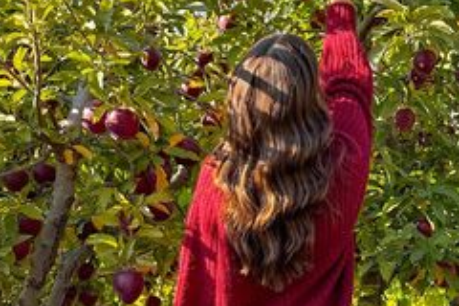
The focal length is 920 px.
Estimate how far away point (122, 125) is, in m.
2.074
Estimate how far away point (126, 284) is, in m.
2.246
